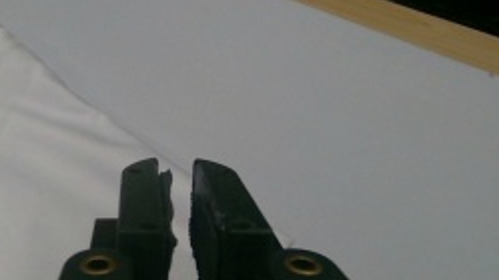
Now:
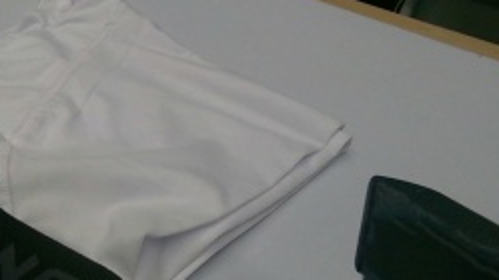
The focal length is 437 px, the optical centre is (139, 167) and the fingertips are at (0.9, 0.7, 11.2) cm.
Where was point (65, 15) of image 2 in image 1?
out of view
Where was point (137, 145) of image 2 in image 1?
out of view
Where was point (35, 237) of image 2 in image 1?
out of view
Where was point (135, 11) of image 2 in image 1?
[25, 51]
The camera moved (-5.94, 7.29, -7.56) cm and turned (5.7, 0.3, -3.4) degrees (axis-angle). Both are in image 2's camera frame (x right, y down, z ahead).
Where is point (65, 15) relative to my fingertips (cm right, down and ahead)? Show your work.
In image 1: out of view, so can't triangulate
Depth ≈ 33.1 cm
Right of the camera ≈ -5.6 cm
Down from the camera ≈ -11.7 cm
Offset = (right, down, depth) − fingertips = (-5.6, -11.7, 33.1) − (0.9, 0.7, 11.2) = (-6.5, -12.4, 21.9) cm
Between the fingers? no
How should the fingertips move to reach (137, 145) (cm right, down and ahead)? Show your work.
In image 1: out of view, so can't triangulate
Depth ≈ 22.5 cm
Right of the camera = (x − centre x) × depth ÷ focal length = (137 − 139) × 22.5 ÷ 437 = -0.1 cm
Down from the camera = (y − centre y) × depth ÷ focal length = (145 − 167) × 22.5 ÷ 437 = -1.1 cm
Offset = (right, down, depth) − fingertips = (-0.1, -1.1, 22.5) − (0.9, 0.7, 11.2) = (-1.0, -1.8, 11.3) cm
Between the fingers? no
